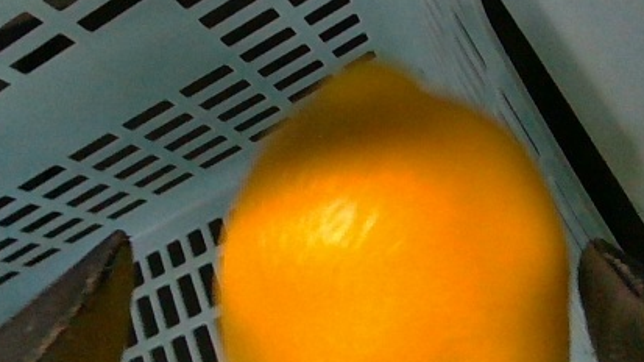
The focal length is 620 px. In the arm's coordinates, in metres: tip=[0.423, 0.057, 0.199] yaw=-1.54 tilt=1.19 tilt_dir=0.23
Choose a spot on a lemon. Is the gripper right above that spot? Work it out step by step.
Lemon: pixel (390, 283)
Spot straight below the gripper: (353, 257)
Gap right in the picture ≈ 0.007 m
Gap up in the picture ≈ -0.005 m
Picture right, in the arm's axes = (cos(yaw), sin(yaw)) = (cos(-1.54), sin(-1.54)) = (0.031, -1.000)
Picture up, in the arm's axes = (-sin(yaw), cos(yaw)) = (1.000, 0.031)
Move = gap right × picture right + gap up × picture up = 0.007 × (0.031, -1.000) + (-0.005) × (1.000, 0.031) = (-0.005, -0.007) m
Goal = tip + move = (0.423, 0.057) + (-0.005, -0.007) = (0.418, 0.050) m
Distance to move = √((-0.005)² + (-0.007)²) = 0.009 m
Lined up (within 0.02 m)? 0.009 < 0.02, so yes
